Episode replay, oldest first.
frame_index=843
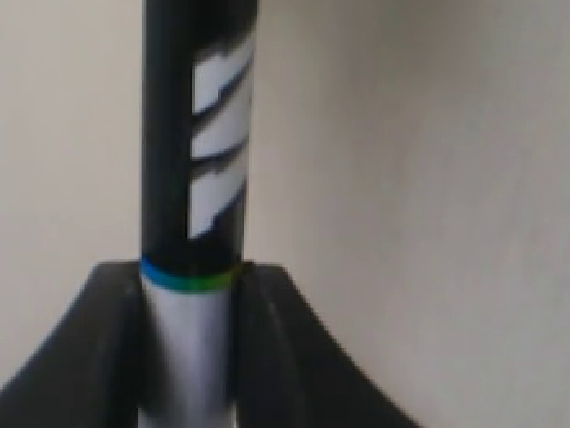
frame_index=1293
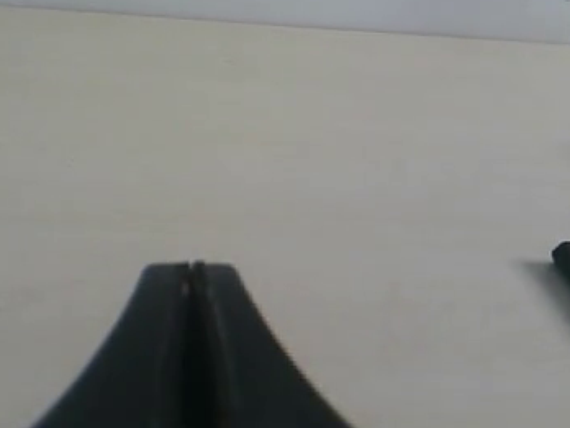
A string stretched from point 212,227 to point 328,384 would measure 11.5 cm.
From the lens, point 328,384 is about 38.0 cm away.
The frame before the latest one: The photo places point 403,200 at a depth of 14.7 cm.
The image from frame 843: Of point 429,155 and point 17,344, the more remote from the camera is point 17,344.
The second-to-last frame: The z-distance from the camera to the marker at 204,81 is 9.0 cm.
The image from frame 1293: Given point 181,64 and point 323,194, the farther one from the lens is point 181,64.
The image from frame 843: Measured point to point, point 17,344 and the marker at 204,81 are 25.7 cm apart.
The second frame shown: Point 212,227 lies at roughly 45.2 cm from the camera.
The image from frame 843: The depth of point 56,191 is 24.4 cm.
